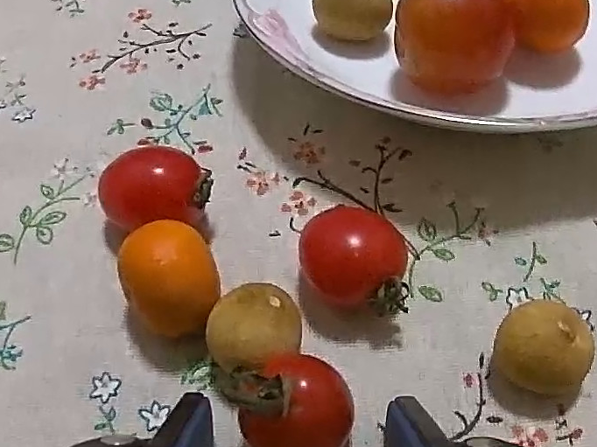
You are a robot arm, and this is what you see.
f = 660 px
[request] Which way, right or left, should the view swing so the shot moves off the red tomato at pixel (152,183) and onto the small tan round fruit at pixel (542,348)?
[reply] right
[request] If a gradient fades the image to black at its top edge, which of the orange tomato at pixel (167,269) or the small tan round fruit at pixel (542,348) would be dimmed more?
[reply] the orange tomato
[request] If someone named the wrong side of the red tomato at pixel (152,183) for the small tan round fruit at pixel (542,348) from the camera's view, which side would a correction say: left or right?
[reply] right
